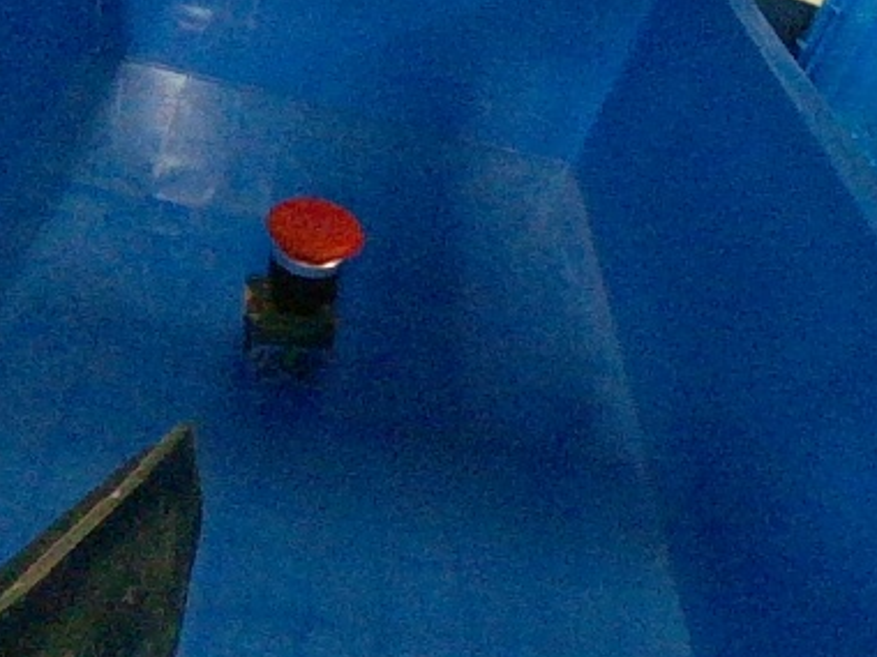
(1) Sideways move to line up with the large blue container at pixel <619, 455>, please. Reply in plain English.
Solution: 2.1 inches right or so.
(2) Estimate how much forward motion is left before the fingertips come level with the large blue container at pixel <619, 455>. Reply in plain English.
Solution: The large blue container at pixel <619, 455> is 10.3 inches ahead.
(3) teleop check: sideways distance from claw to the red button? Reply in plain English.
Solution: For the red button: 3.1 inches left.
(4) the depth at the red button? Reply in plain English.
Solution: Roughly 14.8 inches.
